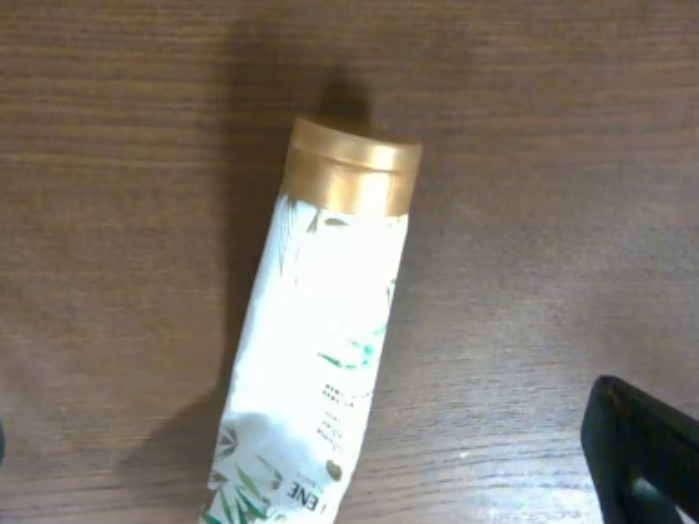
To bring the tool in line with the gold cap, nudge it right.
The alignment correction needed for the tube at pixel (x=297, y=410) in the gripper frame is 0.1 centimeters right and 10.3 centimeters down.
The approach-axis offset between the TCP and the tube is 10.3 centimeters.
